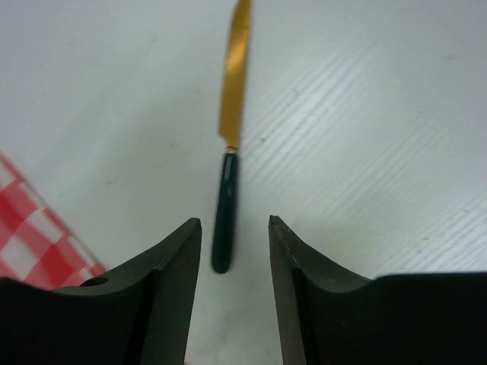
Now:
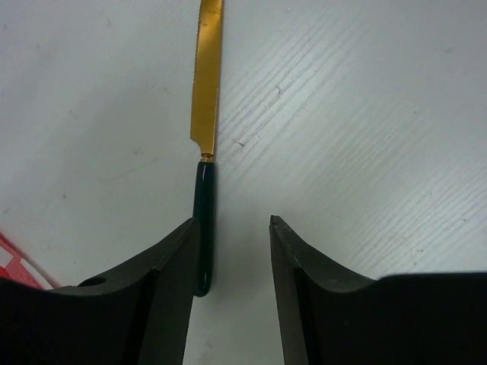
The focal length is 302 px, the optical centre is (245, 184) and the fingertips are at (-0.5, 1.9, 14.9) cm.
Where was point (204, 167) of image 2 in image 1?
[228, 159]
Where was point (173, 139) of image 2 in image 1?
[202, 135]
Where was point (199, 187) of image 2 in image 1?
[224, 176]
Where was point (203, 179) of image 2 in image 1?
[227, 169]
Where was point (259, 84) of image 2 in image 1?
[279, 86]
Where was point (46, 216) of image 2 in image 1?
[92, 199]
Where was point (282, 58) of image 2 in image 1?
[300, 65]
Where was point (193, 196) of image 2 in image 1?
[218, 185]
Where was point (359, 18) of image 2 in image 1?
[369, 30]
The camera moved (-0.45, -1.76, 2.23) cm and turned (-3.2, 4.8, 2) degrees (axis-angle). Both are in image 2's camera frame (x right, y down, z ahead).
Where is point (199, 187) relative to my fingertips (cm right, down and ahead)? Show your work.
Match in image 1: (224, 176)
Lens distortion: small
Corrected for the turn = (224, 176) rotated by (3.2, -4.8, -2) degrees = (198, 160)
Parallax in y = 160 - 187 = -27 px
Pixels from centre = 160 - 184 = -24 px
Depth = (focal length * move down - pixels from centre * move ahead) / parallax = (302 * (-1.76) - (-24) * 2.23) / (-27) = (-531.52 - (-53.52)) / (-27) = -478 / (-27) = 17.7 cm
Right of the camera = (x - centre x) * depth / focal length = (199 - 245) * 17.7 / 302 = -2.7 cm
Down from the camera = (y - centre y) * depth / focal length = (187 - 184) * 17.7 / 302 = 0.2 cm
Offset = (right, down, depth) - fingertips = (-2.7, 0.2, 17.7) - (-0.5, 1.9, 14.9) = (-2.2, -1.7, 2.8) cm
Between the fingers? no
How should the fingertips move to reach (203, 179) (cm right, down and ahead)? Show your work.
Match in image 1: (227, 169)
Lens distortion: small
Corrected for the turn = (227, 169) rotated by (3.2, -4.8, -2) degrees = (200, 153)
Parallax in y = 153 - 179 = -26 px
Pixels from centre = 153 - 184 = -31 px
Depth = (focal length * move down - pixels from centre * move ahead) / parallax = (302 * (-1.76) - (-31) * 2.23) / (-26) = (-531.52 - (-69.13)) / (-26) = -462.39 / (-26) = 17.8 cm
Right of the camera = (x - centre x) * depth / focal length = (203 - 245) * 17.8 / 302 = -2.5 cm
Down from the camera = (y - centre y) * depth / focal length = (179 - 184) * 17.8 / 302 = -0.3 cm
Offset = (right, down, depth) - fingertips = (-2.5, -0.3, 17.8) - (-0.5, 1.9, 14.9) = (-2.0, -2.2, 2.9) cm
Between the fingers? no
